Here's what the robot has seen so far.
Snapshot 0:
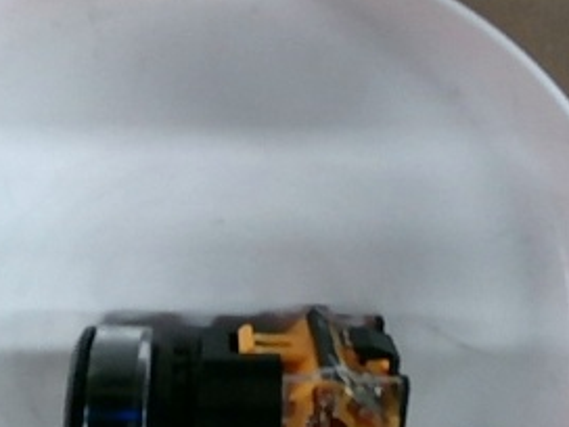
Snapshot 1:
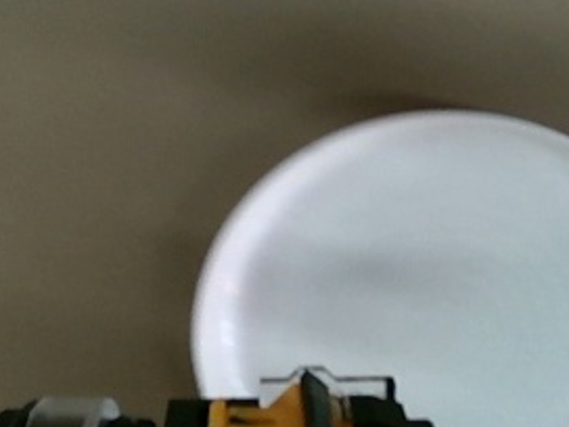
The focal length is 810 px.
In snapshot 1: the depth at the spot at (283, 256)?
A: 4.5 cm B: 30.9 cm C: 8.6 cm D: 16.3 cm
B: 30.9 cm
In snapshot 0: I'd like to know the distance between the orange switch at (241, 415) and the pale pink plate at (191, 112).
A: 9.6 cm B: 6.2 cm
B: 6.2 cm
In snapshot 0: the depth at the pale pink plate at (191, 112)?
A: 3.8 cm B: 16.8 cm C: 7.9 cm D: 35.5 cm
B: 16.8 cm
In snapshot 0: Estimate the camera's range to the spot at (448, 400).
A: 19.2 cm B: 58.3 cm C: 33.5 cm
A: 19.2 cm
